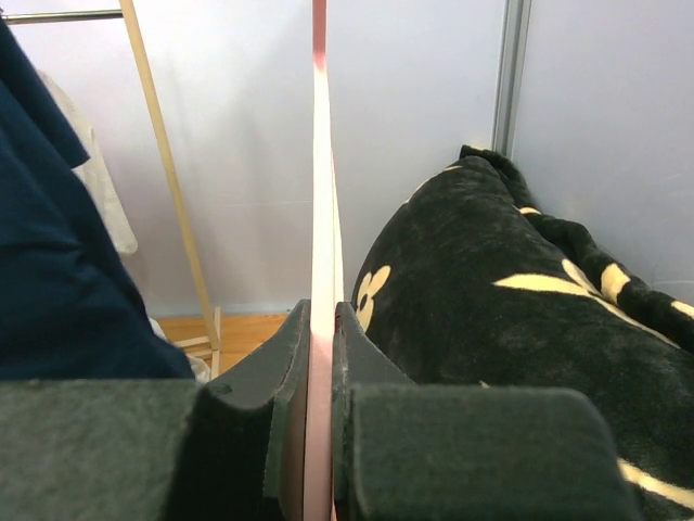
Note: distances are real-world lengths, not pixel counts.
Straight-line distance, the point at x=220, y=110 to the point at x=463, y=263: 54 cm.
The nearer to the camera, of the point at x=290, y=127 and the point at x=463, y=263, is the point at x=463, y=263.
From where the picture was taken, the point at x=60, y=47 is about 71 cm away.
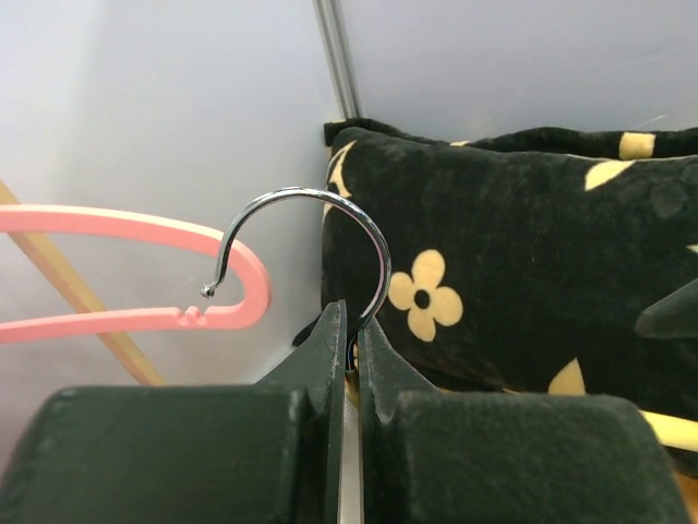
Straight-line distance, the point at x=27, y=142 to the point at x=62, y=313: 20 cm.
The nearer to the camera, of the point at x=325, y=268 and the point at x=68, y=134, is the point at x=68, y=134.
From where the picture was taken, the point at x=62, y=313 is about 50 cm away.
